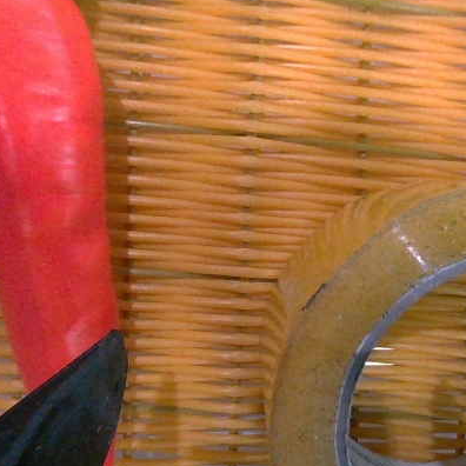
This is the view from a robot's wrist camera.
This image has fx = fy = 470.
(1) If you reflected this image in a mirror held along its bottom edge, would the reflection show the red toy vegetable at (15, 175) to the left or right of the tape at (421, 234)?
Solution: Left.
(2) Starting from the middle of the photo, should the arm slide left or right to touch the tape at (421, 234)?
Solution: Right.
